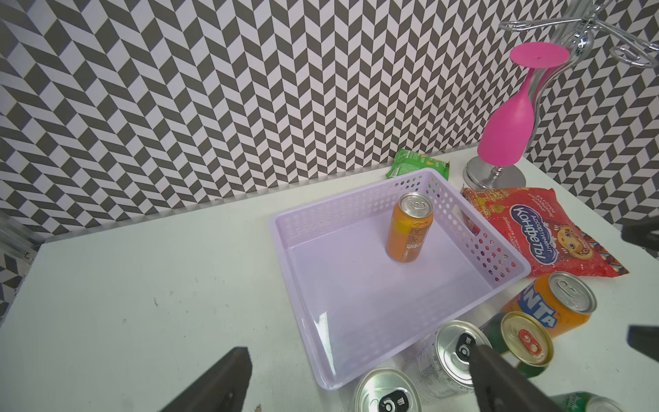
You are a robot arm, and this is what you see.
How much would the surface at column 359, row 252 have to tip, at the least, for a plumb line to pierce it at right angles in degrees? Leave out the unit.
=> 1
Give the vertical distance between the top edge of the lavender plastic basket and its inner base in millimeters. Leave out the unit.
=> 81
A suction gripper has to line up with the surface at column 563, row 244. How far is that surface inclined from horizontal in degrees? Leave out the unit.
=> 9
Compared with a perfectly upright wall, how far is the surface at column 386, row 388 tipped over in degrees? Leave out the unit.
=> 84
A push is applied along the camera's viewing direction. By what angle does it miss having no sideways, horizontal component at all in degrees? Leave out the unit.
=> 44
